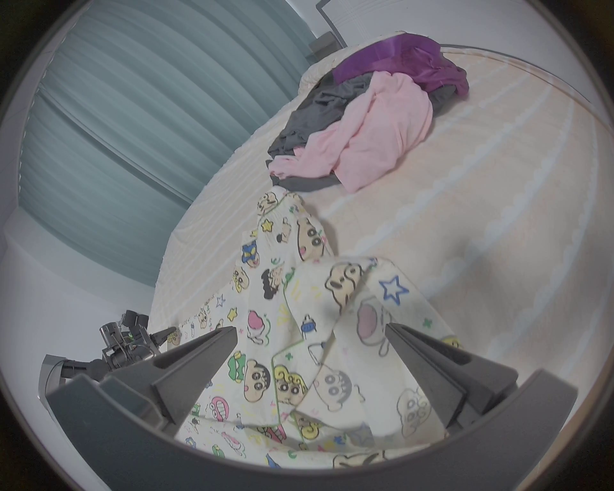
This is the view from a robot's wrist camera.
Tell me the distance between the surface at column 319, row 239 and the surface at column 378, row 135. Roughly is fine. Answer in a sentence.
Between the surface at column 319, row 239 and the surface at column 378, row 135, the distance is 151 mm.
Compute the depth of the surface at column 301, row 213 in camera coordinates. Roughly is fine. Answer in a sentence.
In this image, the depth of the surface at column 301, row 213 is roughly 202 mm.
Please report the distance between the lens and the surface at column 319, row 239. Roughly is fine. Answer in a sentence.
The estimated depth of the surface at column 319, row 239 from the camera is 184 mm.
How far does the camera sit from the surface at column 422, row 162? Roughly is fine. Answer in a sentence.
The photo places the surface at column 422, row 162 at a depth of 175 mm.
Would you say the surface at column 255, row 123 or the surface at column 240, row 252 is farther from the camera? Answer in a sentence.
Of the surface at column 255, row 123 and the surface at column 240, row 252, the more remote from the camera is the surface at column 255, row 123.
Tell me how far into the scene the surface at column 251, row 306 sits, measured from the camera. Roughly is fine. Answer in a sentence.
The estimated depth of the surface at column 251, row 306 from the camera is 225 mm.
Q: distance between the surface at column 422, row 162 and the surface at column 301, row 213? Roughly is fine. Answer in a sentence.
As the crow flies, the surface at column 422, row 162 to the surface at column 301, row 213 is 176 mm.
